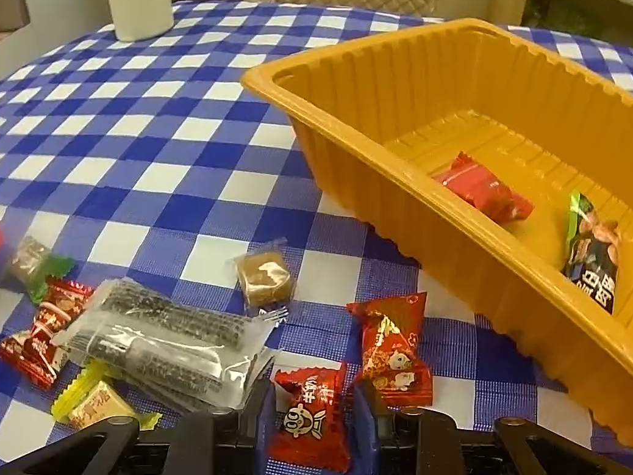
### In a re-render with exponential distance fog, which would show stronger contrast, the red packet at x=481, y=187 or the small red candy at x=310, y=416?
the small red candy

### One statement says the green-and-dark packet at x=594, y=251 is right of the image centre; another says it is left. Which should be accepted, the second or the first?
the first

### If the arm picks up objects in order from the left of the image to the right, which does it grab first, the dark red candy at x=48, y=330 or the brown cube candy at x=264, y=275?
the dark red candy

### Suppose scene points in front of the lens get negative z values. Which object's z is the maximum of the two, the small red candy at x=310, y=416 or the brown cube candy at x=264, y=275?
the small red candy

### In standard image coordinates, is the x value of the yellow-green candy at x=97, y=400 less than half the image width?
yes

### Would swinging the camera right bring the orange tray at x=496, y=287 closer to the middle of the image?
yes

